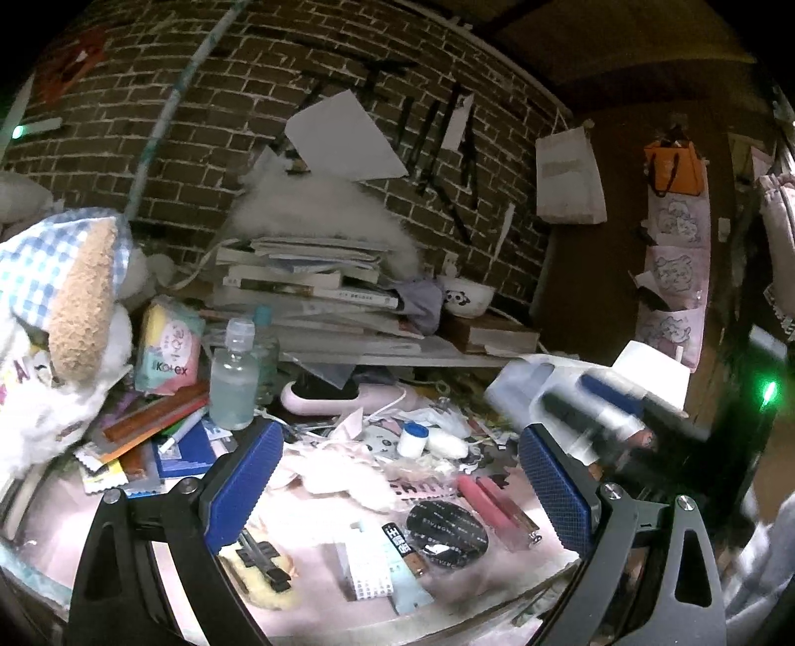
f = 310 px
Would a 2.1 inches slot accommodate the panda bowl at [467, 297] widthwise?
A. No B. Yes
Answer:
A
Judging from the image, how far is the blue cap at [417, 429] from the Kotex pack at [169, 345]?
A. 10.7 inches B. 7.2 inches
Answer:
A
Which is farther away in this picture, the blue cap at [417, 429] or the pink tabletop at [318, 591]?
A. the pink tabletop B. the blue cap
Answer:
B
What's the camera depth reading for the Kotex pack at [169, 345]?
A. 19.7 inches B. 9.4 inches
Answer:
B
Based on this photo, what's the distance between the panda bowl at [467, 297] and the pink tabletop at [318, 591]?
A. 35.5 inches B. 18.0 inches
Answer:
B
